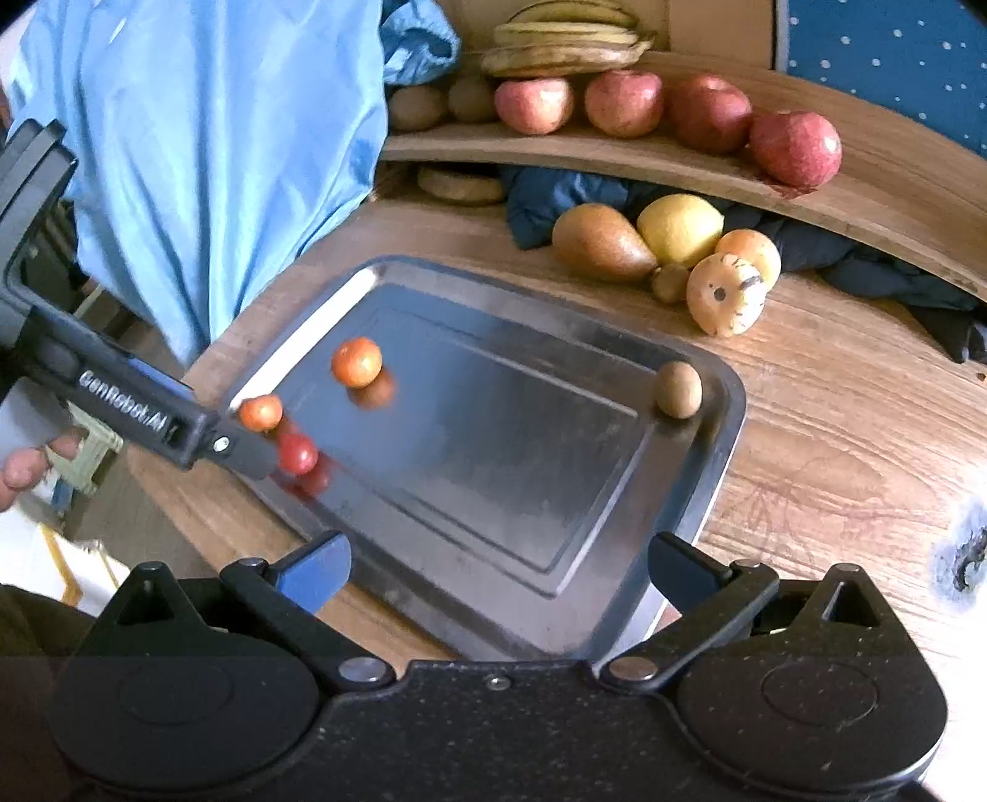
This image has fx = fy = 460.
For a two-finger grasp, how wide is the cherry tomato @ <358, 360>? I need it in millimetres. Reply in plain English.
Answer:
My estimate is 33 millimeters.
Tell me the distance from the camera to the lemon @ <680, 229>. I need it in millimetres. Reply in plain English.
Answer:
Its depth is about 267 millimeters.
